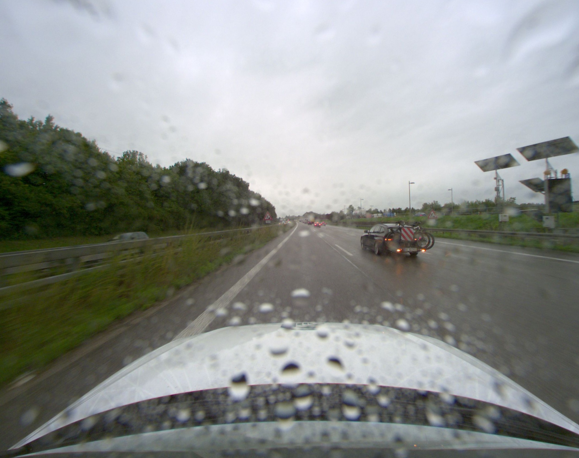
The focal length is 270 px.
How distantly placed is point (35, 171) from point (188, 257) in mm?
32972

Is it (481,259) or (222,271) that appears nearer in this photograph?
(222,271)

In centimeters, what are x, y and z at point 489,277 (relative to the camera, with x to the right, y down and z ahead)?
(524, 126, 682)

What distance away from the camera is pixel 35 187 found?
2957 cm

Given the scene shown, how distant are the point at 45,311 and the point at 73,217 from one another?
118ft

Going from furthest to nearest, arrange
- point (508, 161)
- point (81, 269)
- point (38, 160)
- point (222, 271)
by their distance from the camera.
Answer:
point (38, 160) → point (508, 161) → point (222, 271) → point (81, 269)

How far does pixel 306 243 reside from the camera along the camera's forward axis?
19.2 metres

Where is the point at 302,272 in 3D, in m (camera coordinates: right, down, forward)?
(0.39, 1.30, 8.09)

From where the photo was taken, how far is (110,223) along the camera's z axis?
37.9 metres

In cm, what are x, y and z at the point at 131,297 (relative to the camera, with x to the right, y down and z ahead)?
(-296, 127, 514)

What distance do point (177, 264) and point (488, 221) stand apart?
1115 inches

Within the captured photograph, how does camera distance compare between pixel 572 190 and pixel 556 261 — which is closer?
pixel 556 261

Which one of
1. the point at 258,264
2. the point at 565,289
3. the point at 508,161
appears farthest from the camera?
the point at 508,161

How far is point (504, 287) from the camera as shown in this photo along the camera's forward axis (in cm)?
578

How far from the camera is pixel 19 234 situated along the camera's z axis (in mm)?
26690

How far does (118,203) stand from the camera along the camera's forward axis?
3869 cm

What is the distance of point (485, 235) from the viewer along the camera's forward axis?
19.7 metres

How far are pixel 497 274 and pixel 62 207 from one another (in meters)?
38.3

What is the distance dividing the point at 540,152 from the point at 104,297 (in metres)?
23.7

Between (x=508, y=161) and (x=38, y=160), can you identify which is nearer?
(x=508, y=161)

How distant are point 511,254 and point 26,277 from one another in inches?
595

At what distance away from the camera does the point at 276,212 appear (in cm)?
3252

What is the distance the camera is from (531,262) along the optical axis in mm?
9060
